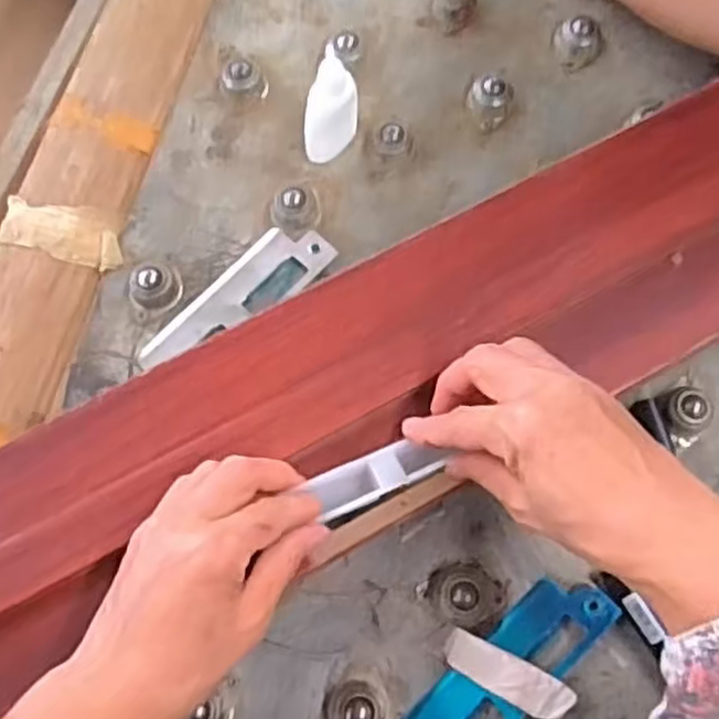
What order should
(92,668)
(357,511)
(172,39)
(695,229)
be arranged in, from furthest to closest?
(172,39) → (695,229) → (357,511) → (92,668)

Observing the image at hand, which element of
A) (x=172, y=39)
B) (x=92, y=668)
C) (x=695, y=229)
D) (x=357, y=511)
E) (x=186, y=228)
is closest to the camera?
(x=92, y=668)

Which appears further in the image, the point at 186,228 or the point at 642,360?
the point at 186,228

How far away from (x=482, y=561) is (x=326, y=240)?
0.207 metres

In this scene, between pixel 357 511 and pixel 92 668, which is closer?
pixel 92 668

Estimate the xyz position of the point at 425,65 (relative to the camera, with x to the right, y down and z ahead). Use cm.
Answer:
(4.3, -19.5, 53.1)

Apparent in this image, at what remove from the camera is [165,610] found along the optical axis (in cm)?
30.6

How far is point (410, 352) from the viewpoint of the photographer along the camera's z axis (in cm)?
40.8

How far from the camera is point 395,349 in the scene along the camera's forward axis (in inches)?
16.16

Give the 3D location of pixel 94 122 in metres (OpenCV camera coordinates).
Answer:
(-0.171, -0.152, 0.515)

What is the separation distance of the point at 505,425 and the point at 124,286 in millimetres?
259

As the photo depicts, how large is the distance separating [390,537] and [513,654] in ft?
0.281

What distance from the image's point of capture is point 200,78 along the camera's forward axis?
1.733 feet

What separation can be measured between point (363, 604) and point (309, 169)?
264mm

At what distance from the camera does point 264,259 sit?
18.89 inches

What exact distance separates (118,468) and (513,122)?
32.6 centimetres

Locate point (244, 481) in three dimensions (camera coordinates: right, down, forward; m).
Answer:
(-0.050, 0.053, 0.346)

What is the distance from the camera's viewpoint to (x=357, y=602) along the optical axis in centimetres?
42.0

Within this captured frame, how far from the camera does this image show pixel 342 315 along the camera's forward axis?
42.3 cm

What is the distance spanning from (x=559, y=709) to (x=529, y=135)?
341 millimetres

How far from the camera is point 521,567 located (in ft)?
1.402

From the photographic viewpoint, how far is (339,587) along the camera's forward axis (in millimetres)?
423
